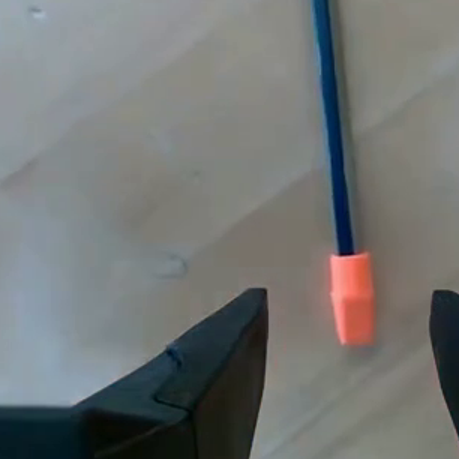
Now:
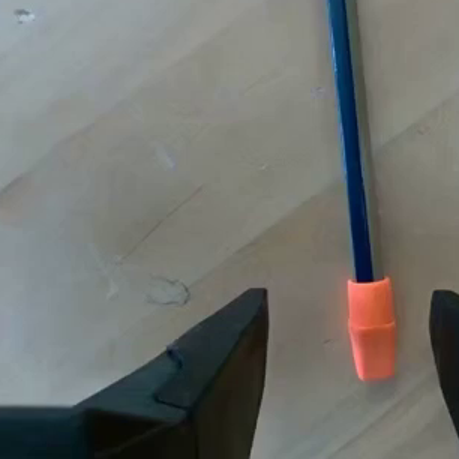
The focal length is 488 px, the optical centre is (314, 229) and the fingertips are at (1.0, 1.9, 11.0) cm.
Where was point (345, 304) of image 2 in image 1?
[329, 276]
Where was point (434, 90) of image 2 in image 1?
[409, 83]
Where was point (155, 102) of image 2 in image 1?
[154, 94]
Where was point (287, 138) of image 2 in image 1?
[275, 126]
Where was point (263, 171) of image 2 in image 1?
[253, 156]
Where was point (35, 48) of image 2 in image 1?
[44, 44]
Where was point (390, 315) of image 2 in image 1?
[370, 286]
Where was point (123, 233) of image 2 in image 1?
[126, 213]
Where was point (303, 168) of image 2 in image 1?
[291, 153]
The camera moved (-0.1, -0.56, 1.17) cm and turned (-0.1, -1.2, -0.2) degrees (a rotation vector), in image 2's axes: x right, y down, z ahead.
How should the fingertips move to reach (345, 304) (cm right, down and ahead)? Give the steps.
Match in image 1: (329, 276)
Lens distortion: small
Corrected for the turn = (329, 276) rotated by (0.1, 1.2, 0.2) degrees = (339, 275)
Disparity in y = 275 − 304 = -29 px
Pixels from centre = 275 − 229 = 46 px
Depth = (focal length × move down − pixels from centre × move ahead) ÷ disparity = (488 × (-0.56) − 46 × 1.17) ÷ (-29) = (-273.28 − 53.82) ÷ (-29) = -327.1 ÷ (-29) = 11.3 cm
Right of the camera = (x − centre x) × depth ÷ focal length = (345 − 314) × 11.3 ÷ 488 = 0.7 cm
Down from the camera = (y − centre y) × depth ÷ focal length = (304 − 229) × 11.3 ÷ 488 = 1.7 cm
From the fingertips = (right, down, depth) − fingertips = (0.7, 1.7, 11.3) − (1.0, 1.9, 11.0) = (-0.3, -0.2, 0.3) cm
If I closed now, would that point be between the fingertips? yes
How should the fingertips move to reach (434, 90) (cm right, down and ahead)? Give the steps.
Match in image 1: (409, 83)
Lens distortion: small
Corrected for the turn = (409, 83) rotated by (0.1, 1.2, 0.2) degrees = (420, 82)
Disparity in x = 420 − 434 = -14 px
Pixels from centre = 420 − 314 = 106 px
Depth = (focal length × move right − pixels from centre × move ahead) ÷ disparity = (488 × (-0.1) − 106 × 1.17) ÷ (-14) = (-48.8 − 124.02) ÷ (-14) = -172.82 ÷ (-14) = 12.3 cm
Right of the camera = (x − centre x) × depth ÷ focal length = (434 − 314) × 12.3 ÷ 488 = 3.0 cm
Down from the camera = (y − centre y) × depth ÷ focal length = (90 − 229) × 12.3 ÷ 488 = -3.5 cm
From the fingertips = (right, down, depth) − fingertips = (3.0, -3.5, 12.3) − (1.0, 1.9, 11.0) = (2.0, -5.4, 1.3) cm
If I closed now, would that point be between the fingertips? no
